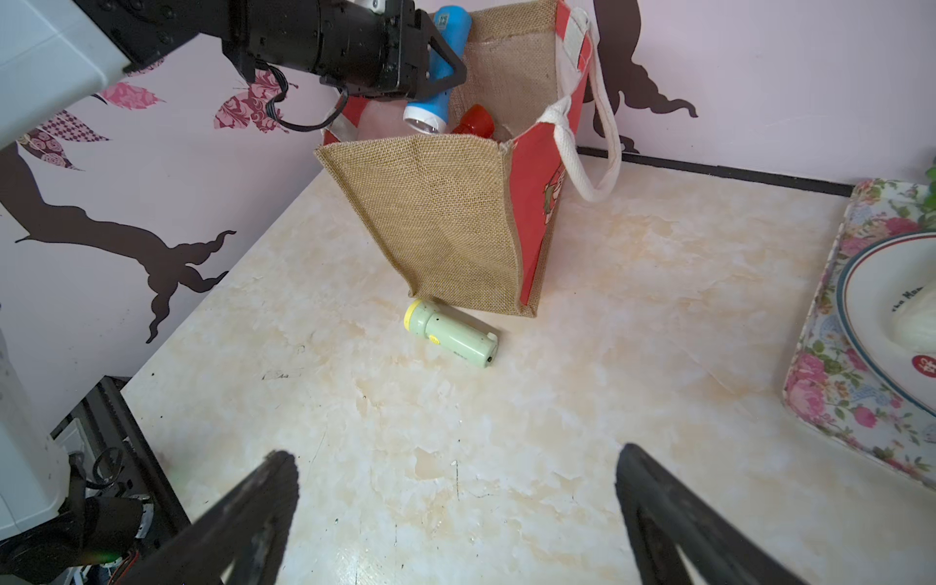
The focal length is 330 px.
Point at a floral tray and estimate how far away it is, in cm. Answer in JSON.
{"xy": [820, 385], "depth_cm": 30.2}
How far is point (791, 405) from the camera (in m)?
0.300
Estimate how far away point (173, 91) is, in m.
0.557
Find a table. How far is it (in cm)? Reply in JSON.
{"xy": [607, 355], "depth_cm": 37.2}
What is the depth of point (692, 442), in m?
0.310
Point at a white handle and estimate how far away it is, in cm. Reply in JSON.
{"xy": [561, 133], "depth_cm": 24.6}
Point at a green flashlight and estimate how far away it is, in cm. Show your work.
Position in the image: (451, 337)
Opposite edges: (406, 310), (495, 354)
Size in the image = sqrt((495 - 406)**2 + (354 - 310)**2) = 99 px
Real size ~ 12.4 cm
Distance from the camera = focal length * real size / size in the image = 330 * 12.4 / 99 = 41.3 cm
